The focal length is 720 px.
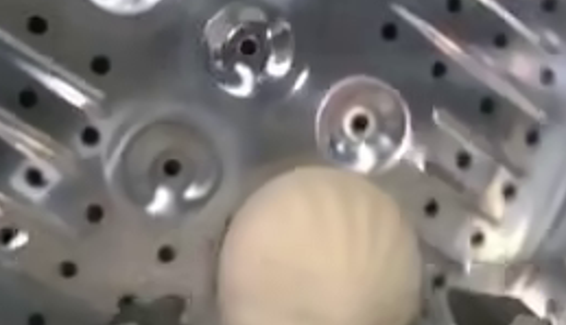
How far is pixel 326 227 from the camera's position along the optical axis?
0.811 ft

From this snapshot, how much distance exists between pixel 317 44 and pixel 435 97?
0.164 feet

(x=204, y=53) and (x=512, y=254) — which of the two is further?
(x=512, y=254)

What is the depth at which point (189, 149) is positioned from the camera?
0.259 meters

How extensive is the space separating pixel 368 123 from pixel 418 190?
1.29 inches

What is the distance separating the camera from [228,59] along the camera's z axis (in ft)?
0.842

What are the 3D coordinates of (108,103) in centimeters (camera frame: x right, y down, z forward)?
(-6.1, -2.1, 25.2)

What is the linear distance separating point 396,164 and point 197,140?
0.075m

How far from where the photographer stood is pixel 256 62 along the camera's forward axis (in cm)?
25.8

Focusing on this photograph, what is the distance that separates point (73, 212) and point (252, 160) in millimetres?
66

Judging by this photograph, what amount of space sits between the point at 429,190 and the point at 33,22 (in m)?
0.155

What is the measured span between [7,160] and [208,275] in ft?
0.279

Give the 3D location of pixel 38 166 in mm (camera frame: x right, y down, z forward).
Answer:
(-84, 1, 251)

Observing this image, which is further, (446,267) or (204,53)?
(446,267)

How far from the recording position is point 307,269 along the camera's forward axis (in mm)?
244

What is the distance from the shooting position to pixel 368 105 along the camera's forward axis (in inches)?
10.53

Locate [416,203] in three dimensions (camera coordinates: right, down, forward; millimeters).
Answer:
(51, 16, 274)

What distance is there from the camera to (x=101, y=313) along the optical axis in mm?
268

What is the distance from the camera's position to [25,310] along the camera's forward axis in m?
0.257

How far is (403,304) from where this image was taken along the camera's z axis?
241 mm
